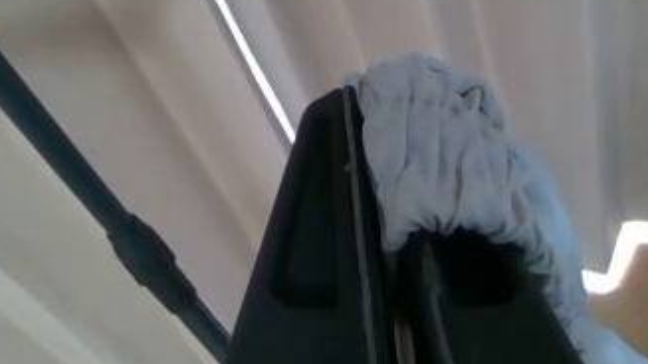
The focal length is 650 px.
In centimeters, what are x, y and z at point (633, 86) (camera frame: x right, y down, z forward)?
(43.6, -13.7, 90.4)

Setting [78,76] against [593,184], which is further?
[593,184]

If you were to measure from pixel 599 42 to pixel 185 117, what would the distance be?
537mm

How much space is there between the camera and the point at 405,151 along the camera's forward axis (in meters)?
0.09

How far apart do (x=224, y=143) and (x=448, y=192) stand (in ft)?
2.41

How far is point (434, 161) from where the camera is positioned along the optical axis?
90 mm

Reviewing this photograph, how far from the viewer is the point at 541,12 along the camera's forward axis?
0.77 m

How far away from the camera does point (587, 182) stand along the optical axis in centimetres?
102.0

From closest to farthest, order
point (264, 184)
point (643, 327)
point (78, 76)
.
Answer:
point (78, 76) → point (264, 184) → point (643, 327)

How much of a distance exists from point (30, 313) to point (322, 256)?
98.0 centimetres

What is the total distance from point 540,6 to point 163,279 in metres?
0.55

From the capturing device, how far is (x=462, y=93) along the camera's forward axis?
0.11m

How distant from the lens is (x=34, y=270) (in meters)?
0.87

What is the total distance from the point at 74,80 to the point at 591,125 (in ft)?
2.29

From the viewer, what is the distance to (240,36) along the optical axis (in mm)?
686

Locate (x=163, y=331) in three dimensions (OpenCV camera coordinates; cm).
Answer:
(-26.1, 24.0, 105.5)

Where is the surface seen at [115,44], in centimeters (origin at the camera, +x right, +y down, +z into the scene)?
(-22.5, -14.9, 68.1)

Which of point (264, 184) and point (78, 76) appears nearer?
point (78, 76)

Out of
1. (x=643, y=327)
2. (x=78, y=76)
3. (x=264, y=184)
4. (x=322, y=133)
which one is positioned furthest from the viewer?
(x=643, y=327)

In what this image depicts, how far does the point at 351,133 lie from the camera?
3.84 inches

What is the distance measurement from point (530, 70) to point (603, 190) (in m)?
0.31

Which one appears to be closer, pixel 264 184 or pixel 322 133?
pixel 322 133

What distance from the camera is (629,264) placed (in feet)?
4.00
